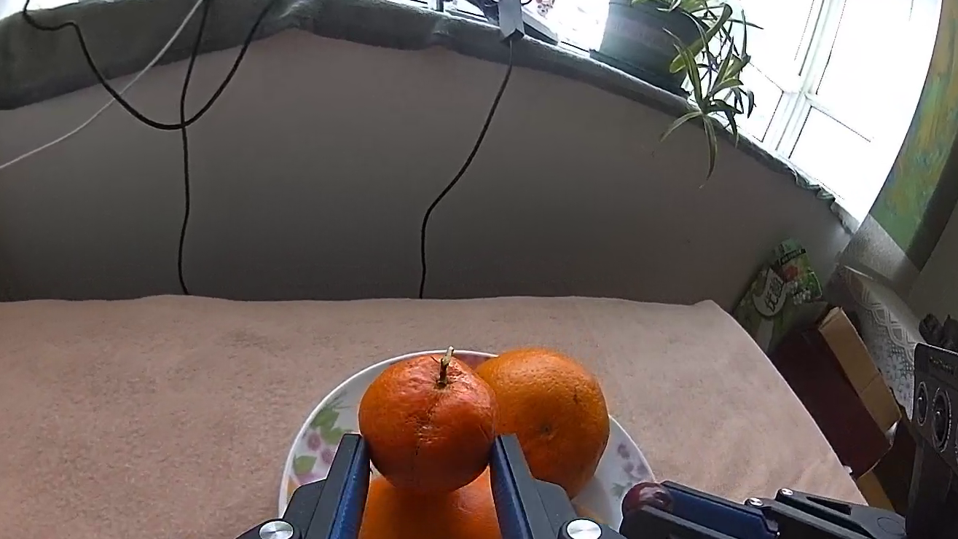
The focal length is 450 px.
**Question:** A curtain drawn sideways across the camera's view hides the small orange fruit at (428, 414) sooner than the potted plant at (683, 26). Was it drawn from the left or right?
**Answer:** left

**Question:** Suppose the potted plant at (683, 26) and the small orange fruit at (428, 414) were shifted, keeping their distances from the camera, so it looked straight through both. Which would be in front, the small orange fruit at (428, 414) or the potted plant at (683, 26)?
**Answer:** the small orange fruit

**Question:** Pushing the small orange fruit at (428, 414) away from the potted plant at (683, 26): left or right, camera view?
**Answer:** left

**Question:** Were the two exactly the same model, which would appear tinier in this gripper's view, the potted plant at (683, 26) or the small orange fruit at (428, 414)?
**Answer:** the potted plant

